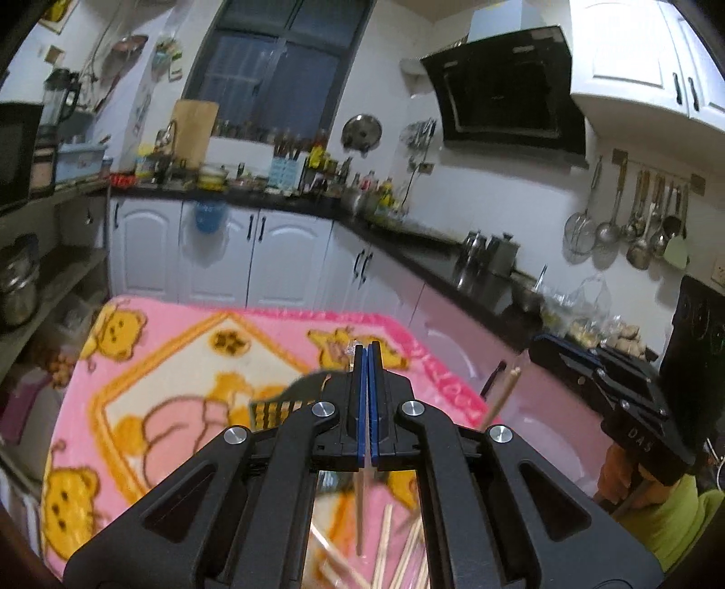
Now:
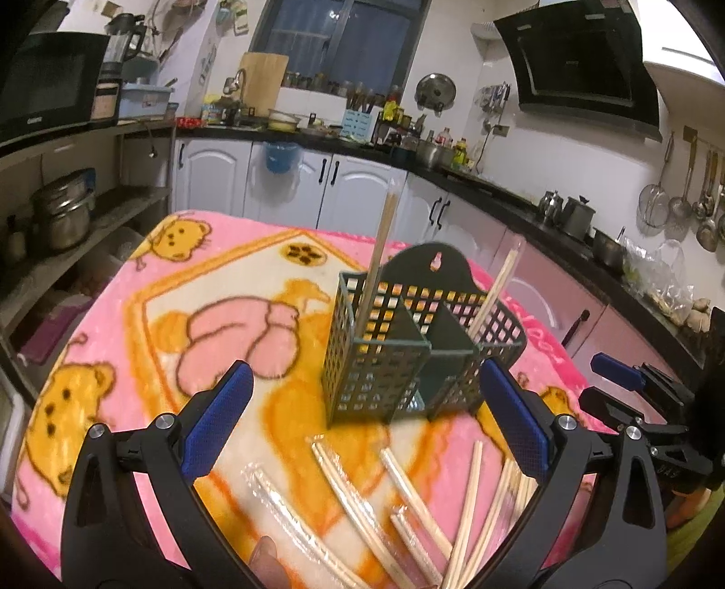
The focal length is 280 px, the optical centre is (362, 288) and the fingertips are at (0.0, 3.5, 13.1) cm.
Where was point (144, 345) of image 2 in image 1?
[113, 449]
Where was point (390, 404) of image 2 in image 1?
[310, 485]
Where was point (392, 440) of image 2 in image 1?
[314, 513]
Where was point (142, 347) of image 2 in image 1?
[111, 451]
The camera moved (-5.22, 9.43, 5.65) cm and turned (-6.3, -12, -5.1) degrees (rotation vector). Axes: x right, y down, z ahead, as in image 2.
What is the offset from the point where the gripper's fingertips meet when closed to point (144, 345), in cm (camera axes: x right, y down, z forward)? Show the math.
Same point in image 1: (113, 449)
Lens distortion: too large to triangulate
Depth ≈ 23.5 cm
Right of the camera ≈ -24.1 cm
Down from the camera ≈ 6.3 cm
Offset = (right, down, depth) − fingertips = (-24.1, 6.3, 23.5) − (0.0, 3.5, 13.1) = (-24.1, 2.8, 10.4) cm
Between the fingers? no
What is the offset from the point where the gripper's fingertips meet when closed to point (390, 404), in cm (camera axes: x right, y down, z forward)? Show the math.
Same point in image 1: (310, 485)
Lens distortion: too large to triangulate
Depth ≈ 23.9 cm
Right of the camera ≈ 2.6 cm
Down from the camera ≈ 10.6 cm
Offset = (right, down, depth) − fingertips = (2.6, 10.6, 23.9) − (0.0, 3.5, 13.1) = (2.6, 7.1, 10.8) cm
Between the fingers? no
